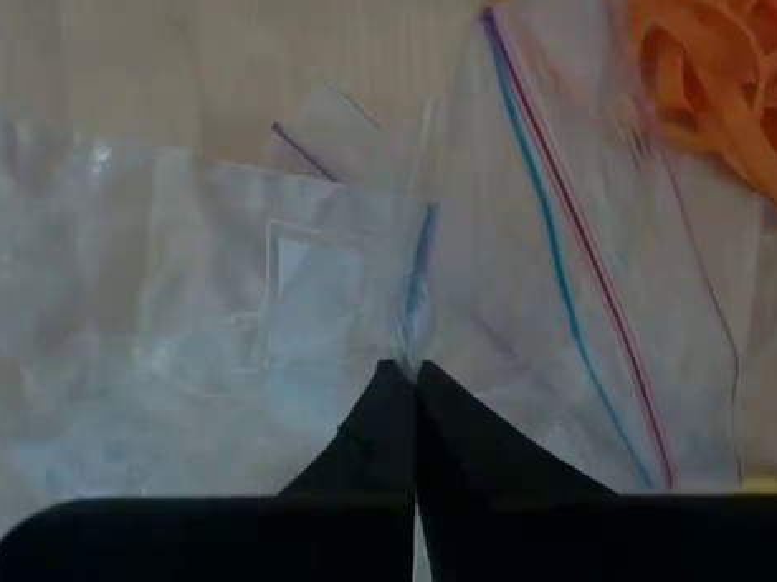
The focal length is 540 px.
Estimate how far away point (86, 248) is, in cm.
16.9
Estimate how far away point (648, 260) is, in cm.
16.4
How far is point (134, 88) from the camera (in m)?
0.161
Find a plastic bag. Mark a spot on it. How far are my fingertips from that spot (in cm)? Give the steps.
Where the fingertips would meet: pixel (417, 382), depth: about 11.0 cm
Plastic bag: pixel (582, 328), depth: about 16.8 cm
Ahead = object depth - fingertip depth = 16.8 - 11.0 = 5.8 cm
Right of the fingertips: about 5.8 cm
Down from the fingertips: about -0.7 cm
Total distance = sqrt(ahead^2 + right^2 + down^2) = sqrt(5.8^2 + 5.8^2 + (-0.7)^2) = 8.2 cm
